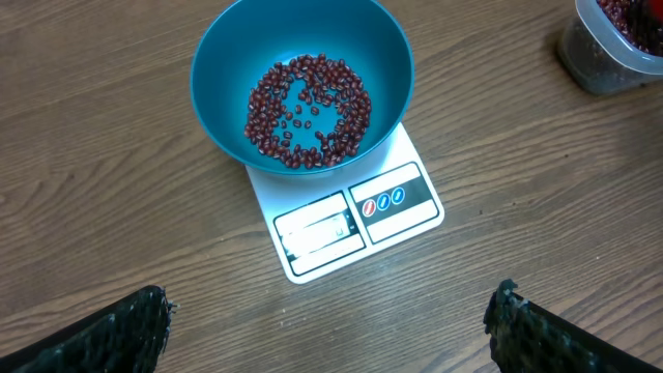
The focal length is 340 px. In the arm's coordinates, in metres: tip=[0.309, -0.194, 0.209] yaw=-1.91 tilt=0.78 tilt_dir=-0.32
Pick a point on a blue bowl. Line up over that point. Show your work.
Blue bowl: pixel (265, 31)
Going straight down, the gripper lands at: (335, 302)
Gap right in the picture: about -0.062 m
Gap up in the picture: about 0.227 m
Picture right, in the arm's axes = (cos(yaw), sin(yaw)) = (cos(-1.91), sin(-1.91)) = (-0.333, -0.943)
Picture up, in the arm's axes = (-sin(yaw), cos(yaw)) = (0.943, -0.333)
Move = gap right * picture right + gap up * picture up = -0.062 * (-0.333, -0.943) + 0.227 * (0.943, -0.333) = (0.235, -0.017) m
New position = tip + move = (0.309, -0.194) + (0.235, -0.017) = (0.544, -0.211) m
Distance to move = sqrt(0.235^2 + (-0.017)^2) = 0.236 m
Lined up already (within 0.02 m)? 0.236 >= 0.02, so no
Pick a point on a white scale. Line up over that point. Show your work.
White scale: pixel (342, 212)
Going straight down, the gripper lands at: (335, 302)
Gap right in the picture: about 0.007 m
Gap up in the picture: about 0.077 m
Picture right, in the arm's axes = (cos(yaw), sin(yaw)) = (cos(-1.91), sin(-1.91)) = (-0.333, -0.943)
Picture up, in the arm's axes = (-sin(yaw), cos(yaw)) = (0.943, -0.333)
Move = gap right * picture right + gap up * picture up = 0.007 * (-0.333, -0.943) + 0.077 * (0.943, -0.333) = (0.070, -0.032) m
New position = tip + move = (0.309, -0.194) + (0.070, -0.032) = (0.379, -0.226) m
Distance to move = sqrt(0.070^2 + (-0.032)^2) = 0.077 m
Lined up already (within 0.02 m)? 0.077 >= 0.02, so no
